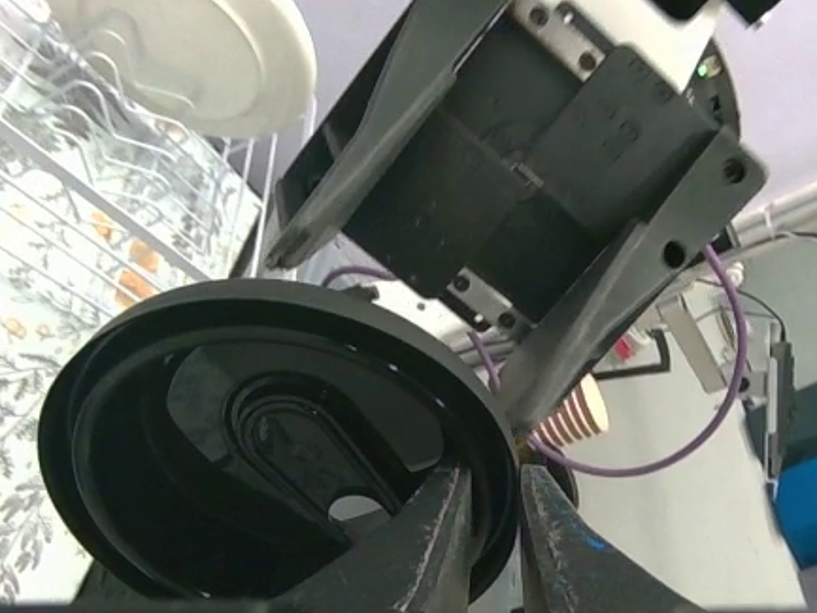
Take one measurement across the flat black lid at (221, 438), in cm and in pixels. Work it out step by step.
Actual size ≈ 8.7 cm
Edges: (36, 438), (506, 438)
Size in pixels = 506 - 36 = 470 px
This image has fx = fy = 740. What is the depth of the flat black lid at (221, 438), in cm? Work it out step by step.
Depth = focal length * actual size / size in pixels = 740 * 8.7 / 470 = 13.7 cm
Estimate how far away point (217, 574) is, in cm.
16.2
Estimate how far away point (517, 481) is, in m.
0.14
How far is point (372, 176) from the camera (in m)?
0.18
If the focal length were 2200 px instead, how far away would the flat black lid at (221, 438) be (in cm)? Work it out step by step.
Depth = focal length * actual size / size in pixels = 2200 * 8.7 / 470 = 40.7 cm
